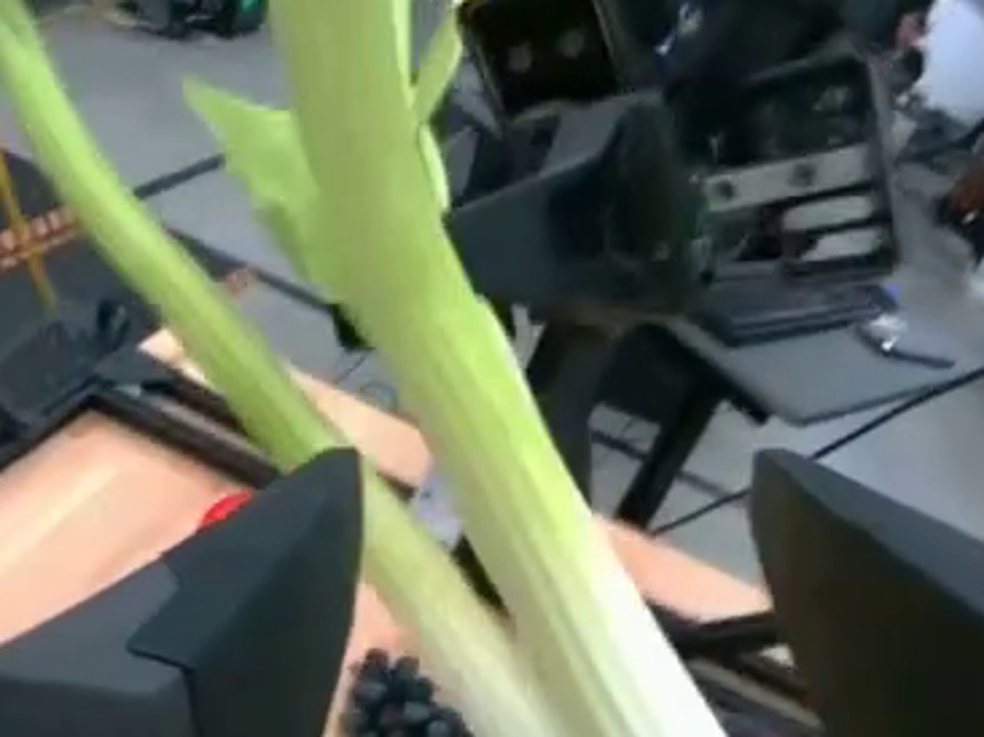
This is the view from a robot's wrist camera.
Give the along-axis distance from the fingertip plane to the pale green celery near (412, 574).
Looks like 48 mm.
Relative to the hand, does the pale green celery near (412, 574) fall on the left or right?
Left for the pale green celery near (412, 574).
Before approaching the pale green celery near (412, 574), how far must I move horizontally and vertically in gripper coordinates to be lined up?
You'd move 21 mm to the left and 44 mm down.
